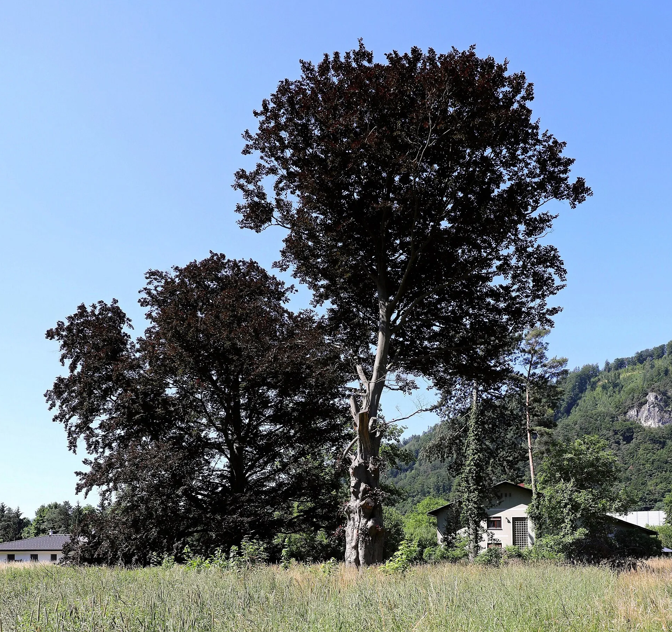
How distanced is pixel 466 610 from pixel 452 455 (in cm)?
2984

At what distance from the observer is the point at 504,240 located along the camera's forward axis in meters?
13.2

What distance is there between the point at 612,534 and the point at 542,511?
7.18 metres

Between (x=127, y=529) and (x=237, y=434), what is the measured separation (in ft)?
15.8

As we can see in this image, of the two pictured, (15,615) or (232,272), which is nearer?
(15,615)

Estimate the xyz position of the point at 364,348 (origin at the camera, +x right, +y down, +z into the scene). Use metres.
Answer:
(0.77, 0.87, 15.31)

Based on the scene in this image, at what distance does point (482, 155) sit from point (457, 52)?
2237 mm

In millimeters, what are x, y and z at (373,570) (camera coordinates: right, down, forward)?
(682, 4612, 10363)

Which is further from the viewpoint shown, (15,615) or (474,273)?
(474,273)

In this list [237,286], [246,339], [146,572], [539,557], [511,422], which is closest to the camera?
[146,572]

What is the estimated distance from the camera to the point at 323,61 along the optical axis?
12896 millimetres

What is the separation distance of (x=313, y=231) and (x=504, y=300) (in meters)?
5.02

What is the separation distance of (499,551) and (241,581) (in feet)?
98.3

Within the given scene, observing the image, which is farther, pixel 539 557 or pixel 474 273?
pixel 539 557

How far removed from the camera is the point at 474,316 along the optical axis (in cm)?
1437

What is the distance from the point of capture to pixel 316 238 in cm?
1335

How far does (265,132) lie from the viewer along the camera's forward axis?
13.3 meters

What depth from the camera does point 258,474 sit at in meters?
21.9

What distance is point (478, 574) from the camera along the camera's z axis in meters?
10.3

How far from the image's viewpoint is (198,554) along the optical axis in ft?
65.3

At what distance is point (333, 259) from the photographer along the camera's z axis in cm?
1370

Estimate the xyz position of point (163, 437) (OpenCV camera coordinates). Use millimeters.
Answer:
(-6221, 4368, 20467)

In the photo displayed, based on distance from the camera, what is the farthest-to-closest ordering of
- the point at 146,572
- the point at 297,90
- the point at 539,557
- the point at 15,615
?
the point at 539,557 > the point at 297,90 > the point at 146,572 > the point at 15,615
